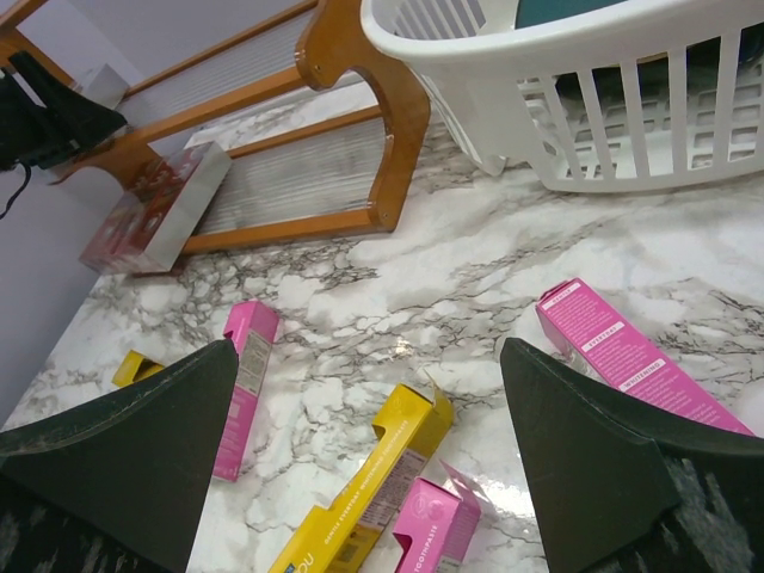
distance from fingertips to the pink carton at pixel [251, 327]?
309 mm.
